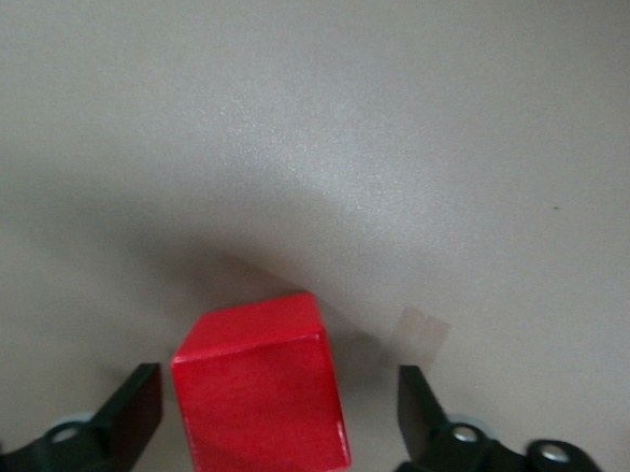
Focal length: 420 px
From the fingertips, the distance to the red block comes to 45mm.
